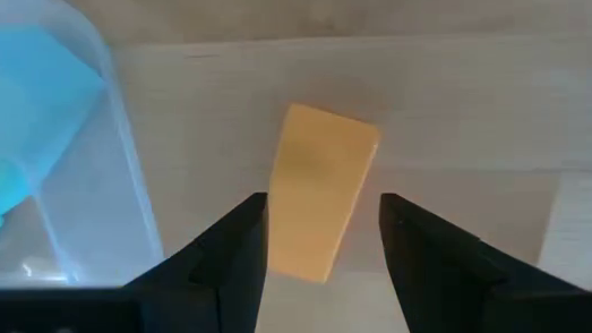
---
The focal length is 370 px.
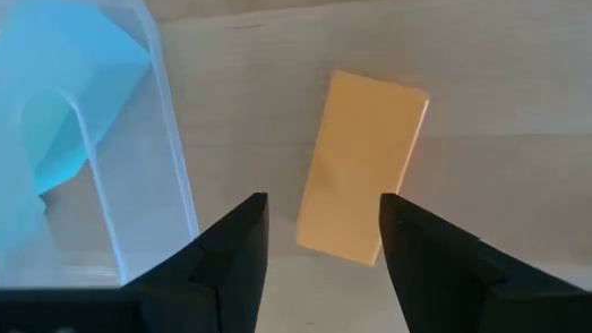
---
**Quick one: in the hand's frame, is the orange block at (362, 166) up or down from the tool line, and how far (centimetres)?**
Jog 0.6 cm up.

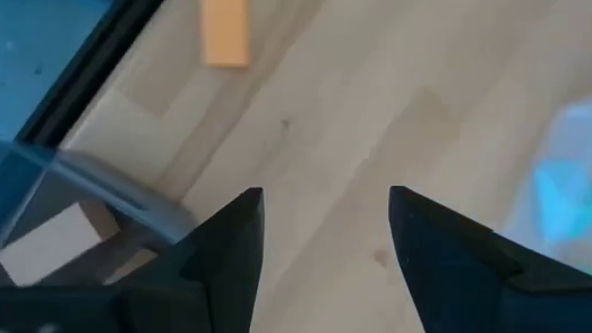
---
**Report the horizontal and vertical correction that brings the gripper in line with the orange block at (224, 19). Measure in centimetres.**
6.2 cm to the left and 4.6 cm up in the gripper's frame.

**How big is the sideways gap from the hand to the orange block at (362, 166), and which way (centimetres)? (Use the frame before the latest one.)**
1.2 cm to the right.

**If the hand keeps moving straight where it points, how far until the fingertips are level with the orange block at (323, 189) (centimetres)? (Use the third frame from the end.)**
Roughly 1.0 cm ahead of the tips.

